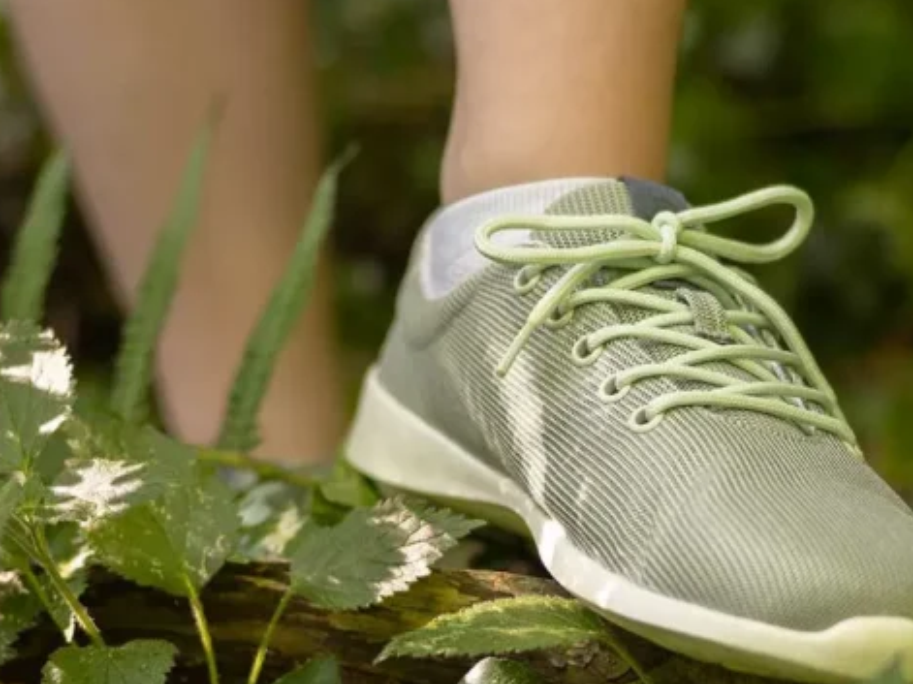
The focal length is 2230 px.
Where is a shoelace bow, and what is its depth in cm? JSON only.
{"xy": [673, 318], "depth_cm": 70.4}
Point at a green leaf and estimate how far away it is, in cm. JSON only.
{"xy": [159, 289], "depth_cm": 85.2}
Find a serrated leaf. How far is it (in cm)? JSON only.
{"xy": [278, 320], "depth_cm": 83.2}
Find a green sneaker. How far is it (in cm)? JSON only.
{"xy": [656, 435], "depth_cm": 67.6}
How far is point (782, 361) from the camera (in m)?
0.712
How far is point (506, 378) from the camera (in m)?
0.721
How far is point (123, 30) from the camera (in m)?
0.929
